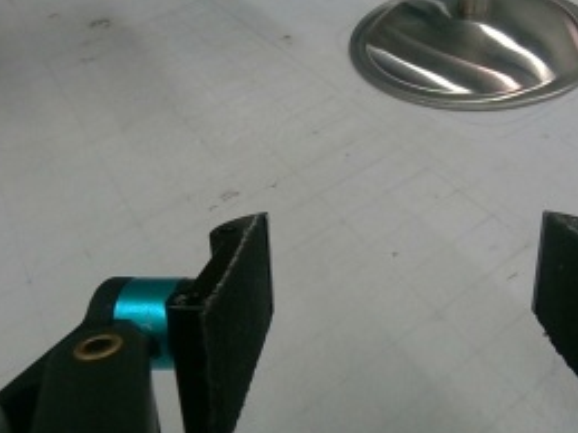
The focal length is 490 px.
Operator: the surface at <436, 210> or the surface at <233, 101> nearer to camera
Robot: The surface at <436, 210>
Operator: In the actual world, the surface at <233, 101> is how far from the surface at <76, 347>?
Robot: Approximately 23.1 centimetres
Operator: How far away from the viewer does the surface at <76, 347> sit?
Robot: Approximately 6.8 centimetres
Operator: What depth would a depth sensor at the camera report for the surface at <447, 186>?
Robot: Approximately 20.6 centimetres
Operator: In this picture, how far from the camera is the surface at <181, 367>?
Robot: Approximately 7.1 centimetres
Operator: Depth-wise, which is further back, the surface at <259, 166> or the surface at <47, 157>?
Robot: The surface at <47, 157>
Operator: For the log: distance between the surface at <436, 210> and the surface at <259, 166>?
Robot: Approximately 8.9 centimetres
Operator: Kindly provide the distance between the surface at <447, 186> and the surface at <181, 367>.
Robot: Approximately 16.3 centimetres
